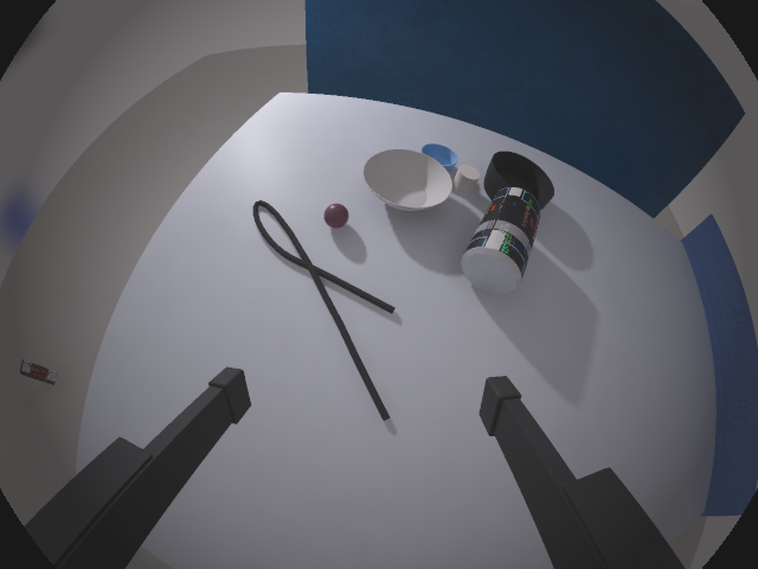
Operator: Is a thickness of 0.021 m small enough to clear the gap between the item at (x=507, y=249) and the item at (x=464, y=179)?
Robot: Yes.
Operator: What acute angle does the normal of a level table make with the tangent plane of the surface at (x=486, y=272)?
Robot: 0 degrees.
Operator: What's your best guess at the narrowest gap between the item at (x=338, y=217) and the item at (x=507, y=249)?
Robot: 0.128 m.
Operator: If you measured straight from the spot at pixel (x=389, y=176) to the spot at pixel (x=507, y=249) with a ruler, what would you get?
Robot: 0.189 m.
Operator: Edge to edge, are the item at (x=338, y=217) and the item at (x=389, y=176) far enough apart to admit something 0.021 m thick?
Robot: Yes.
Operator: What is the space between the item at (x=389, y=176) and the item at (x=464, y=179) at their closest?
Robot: 0.020 m.
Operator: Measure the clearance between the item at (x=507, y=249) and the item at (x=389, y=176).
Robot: 0.047 m.
